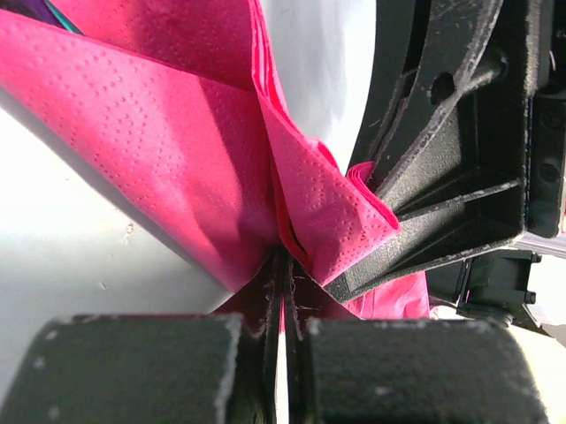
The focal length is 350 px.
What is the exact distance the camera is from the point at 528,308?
0.356 meters

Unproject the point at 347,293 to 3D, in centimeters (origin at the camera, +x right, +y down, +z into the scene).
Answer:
(2.1, 2.9, 12.2)

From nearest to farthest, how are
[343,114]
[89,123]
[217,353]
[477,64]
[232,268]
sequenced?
[217,353]
[89,123]
[477,64]
[232,268]
[343,114]

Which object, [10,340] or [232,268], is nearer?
[10,340]

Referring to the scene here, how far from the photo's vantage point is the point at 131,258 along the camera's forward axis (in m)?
0.094

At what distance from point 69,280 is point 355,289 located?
8.8 cm

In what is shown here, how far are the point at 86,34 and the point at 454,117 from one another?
0.322ft

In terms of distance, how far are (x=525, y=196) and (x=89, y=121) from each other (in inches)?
5.20

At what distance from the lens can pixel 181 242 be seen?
0.340ft

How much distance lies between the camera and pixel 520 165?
0.365 feet

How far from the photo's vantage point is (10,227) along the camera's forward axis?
0.220ft

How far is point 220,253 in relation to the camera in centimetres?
11.6

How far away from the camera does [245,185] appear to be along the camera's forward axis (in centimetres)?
11.0

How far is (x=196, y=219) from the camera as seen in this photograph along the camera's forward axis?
102mm

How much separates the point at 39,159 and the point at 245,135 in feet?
0.175

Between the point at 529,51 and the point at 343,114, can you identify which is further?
the point at 343,114

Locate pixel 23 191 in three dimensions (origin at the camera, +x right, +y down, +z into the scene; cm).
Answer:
(-5.3, -0.4, 6.8)

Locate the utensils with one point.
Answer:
[31,7]
